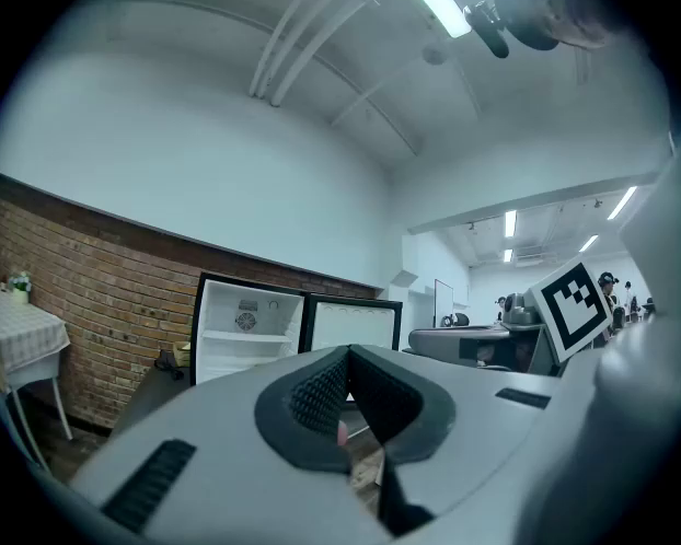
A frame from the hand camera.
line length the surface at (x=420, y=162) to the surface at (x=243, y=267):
2.4 m
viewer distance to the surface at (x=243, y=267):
1.0 m
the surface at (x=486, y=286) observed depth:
4.3 m
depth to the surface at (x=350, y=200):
1.6 m
